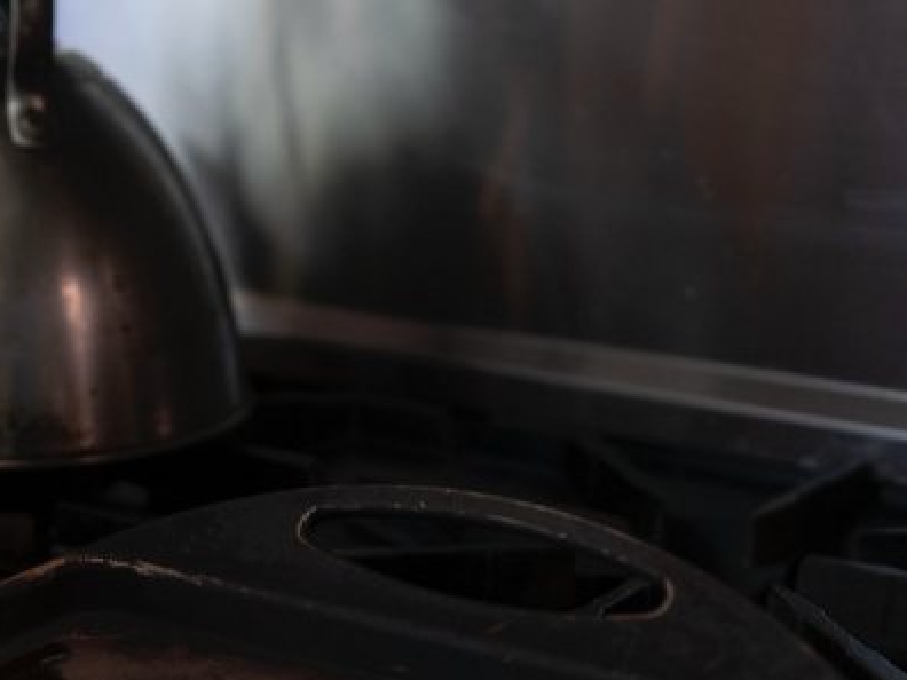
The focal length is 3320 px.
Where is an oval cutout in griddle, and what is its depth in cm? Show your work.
Position in the image: (489, 562)
Opposite edges: (301, 530), (663, 598)
Size in pixels = √((663 - 301)² + (598 - 530)²) = 368 px
Real size ≈ 11.5 cm
Distance from the camera = focal length × real size / size in pixels = 3320 × 11.5 / 368 = 103.8 cm
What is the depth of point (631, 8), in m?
1.19
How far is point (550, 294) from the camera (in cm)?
123.9
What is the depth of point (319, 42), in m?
1.26
